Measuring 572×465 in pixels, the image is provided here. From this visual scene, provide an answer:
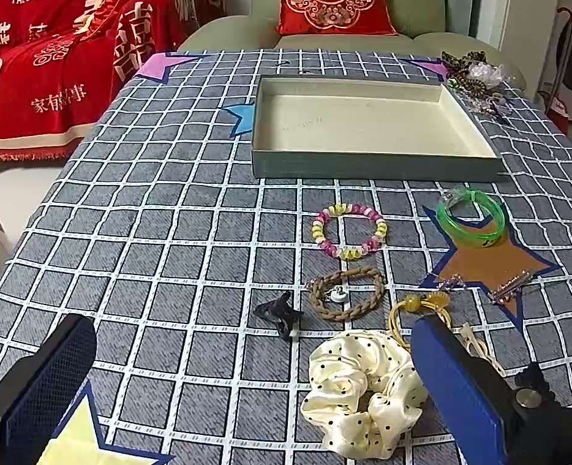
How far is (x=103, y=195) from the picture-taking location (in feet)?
1.249

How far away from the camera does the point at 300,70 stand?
62.2 centimetres

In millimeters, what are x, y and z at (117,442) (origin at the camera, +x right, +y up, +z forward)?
(-107, -142, 204)

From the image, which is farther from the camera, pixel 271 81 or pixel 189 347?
pixel 271 81

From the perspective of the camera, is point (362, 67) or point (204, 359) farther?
point (362, 67)

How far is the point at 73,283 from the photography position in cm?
29.7

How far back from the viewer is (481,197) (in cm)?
37.7

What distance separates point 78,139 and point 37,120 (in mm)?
191

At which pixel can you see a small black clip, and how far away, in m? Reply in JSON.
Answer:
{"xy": [279, 312], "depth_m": 0.271}

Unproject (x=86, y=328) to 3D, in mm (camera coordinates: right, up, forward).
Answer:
(-57, -29, 95)

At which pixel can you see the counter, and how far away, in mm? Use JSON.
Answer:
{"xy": [150, 231], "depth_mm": 345}

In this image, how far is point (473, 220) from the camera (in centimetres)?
36.3

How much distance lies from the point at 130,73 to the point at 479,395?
4.130ft

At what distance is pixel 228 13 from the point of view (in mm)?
1722

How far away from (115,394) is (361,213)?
271 millimetres

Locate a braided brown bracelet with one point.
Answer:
(345, 292)

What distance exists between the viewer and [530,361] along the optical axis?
0.249 meters

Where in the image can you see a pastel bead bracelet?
[349,230]

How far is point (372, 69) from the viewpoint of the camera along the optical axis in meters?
0.641

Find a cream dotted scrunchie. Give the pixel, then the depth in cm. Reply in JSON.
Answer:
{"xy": [362, 392], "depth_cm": 21.2}

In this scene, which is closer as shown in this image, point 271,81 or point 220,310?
point 220,310

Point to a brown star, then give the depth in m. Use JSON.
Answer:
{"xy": [490, 264], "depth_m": 0.322}

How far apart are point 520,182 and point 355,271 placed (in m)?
0.278
